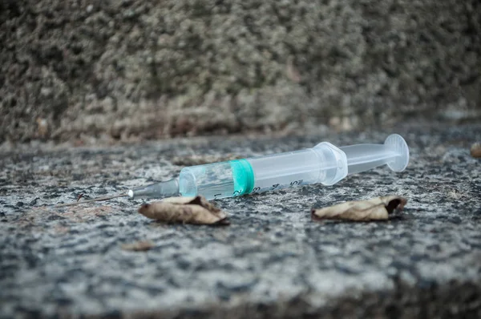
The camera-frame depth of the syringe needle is 29.7 cm.
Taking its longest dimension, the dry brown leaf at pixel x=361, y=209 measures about 3.6 cm.
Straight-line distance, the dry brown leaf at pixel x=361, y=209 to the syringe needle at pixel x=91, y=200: 11.1 cm.
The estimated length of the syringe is 12.2 cm.
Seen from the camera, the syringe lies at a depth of 30.7 cm.
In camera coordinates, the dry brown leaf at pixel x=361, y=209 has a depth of 26.9 cm.
